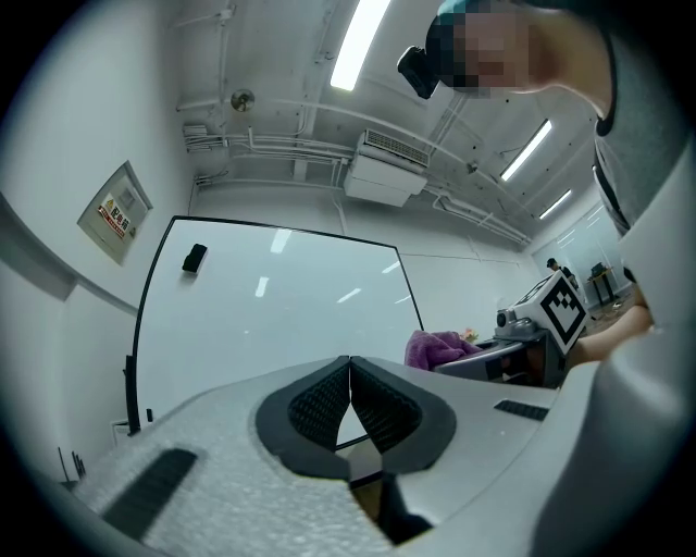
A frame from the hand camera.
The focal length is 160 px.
- Tell me the distance from the viewpoint to the surface at [227, 318]. Answer in a sentence.
- The distance between the camera and the surface at [227, 318] comes out to 1.5 feet.
- depth from camera for the surface at [471, 242]
Answer in a sentence.
- The distance from the camera to the surface at [471, 242] is 9.2 feet.
- Range to the surface at [320, 196]? Answer in a sentence.
- From the viewpoint of this photo, the surface at [320, 196] is 6.7 feet away.
- Can you tell how far the surface at [373, 147] is from the camera? Answer in a sentence.
- Measured from the camera, the surface at [373, 147] is 4.9 feet away.
- Estimate the distance from the camera to the surface at [452, 146]. Tell me briefly.
- The surface at [452, 146] sits 6.7 feet from the camera.
- What distance separates the surface at [302, 174] from the camera? Answer in a sentence.
- The range from the camera to the surface at [302, 174] is 6.2 feet.
